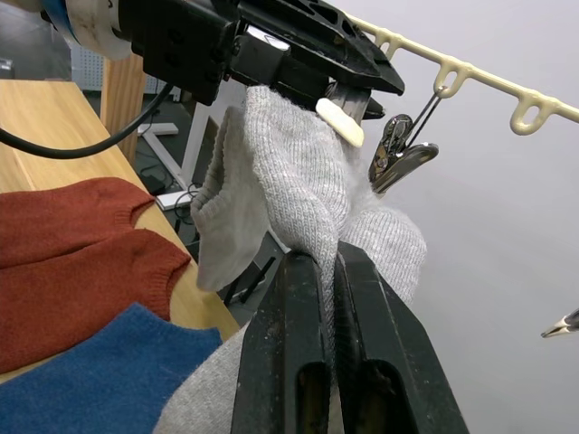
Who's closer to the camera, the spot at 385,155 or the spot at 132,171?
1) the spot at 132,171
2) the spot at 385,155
2
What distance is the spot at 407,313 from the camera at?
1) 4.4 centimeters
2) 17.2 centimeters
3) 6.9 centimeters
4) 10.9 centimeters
3
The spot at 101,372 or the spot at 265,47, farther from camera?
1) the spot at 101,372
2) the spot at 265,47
1
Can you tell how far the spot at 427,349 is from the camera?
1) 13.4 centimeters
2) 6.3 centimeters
2
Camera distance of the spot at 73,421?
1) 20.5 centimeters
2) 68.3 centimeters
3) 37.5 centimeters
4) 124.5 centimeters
1
